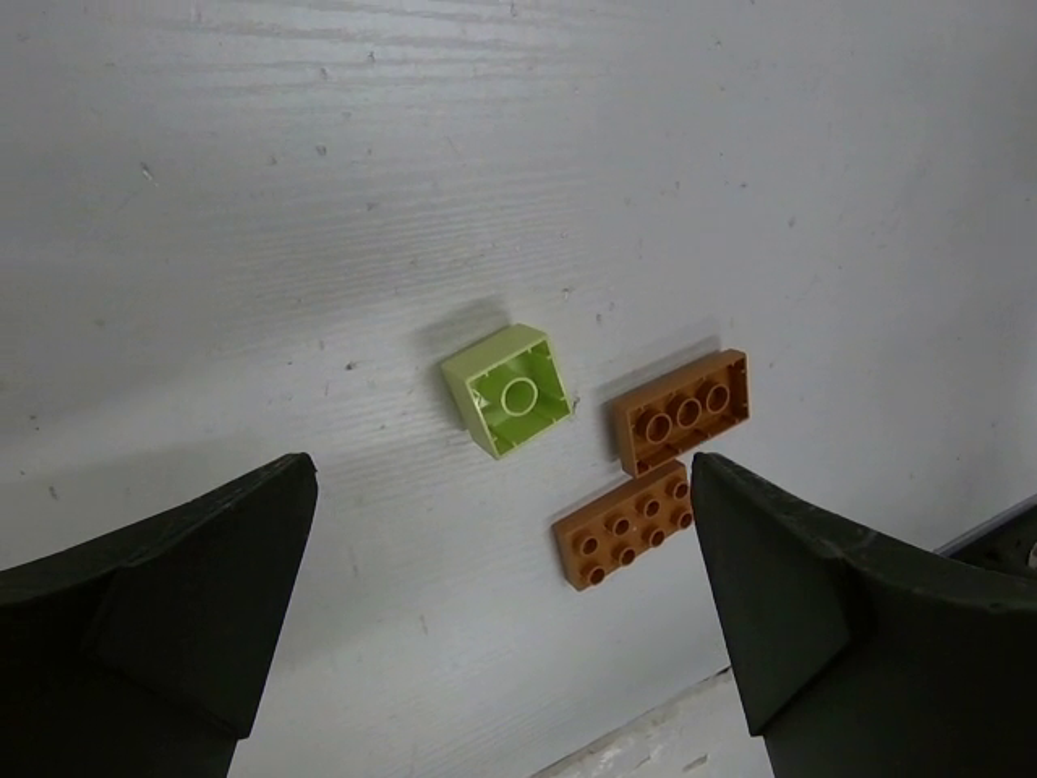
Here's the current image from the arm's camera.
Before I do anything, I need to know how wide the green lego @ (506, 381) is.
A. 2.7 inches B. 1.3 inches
B
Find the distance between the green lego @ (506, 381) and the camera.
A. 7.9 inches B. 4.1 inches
A
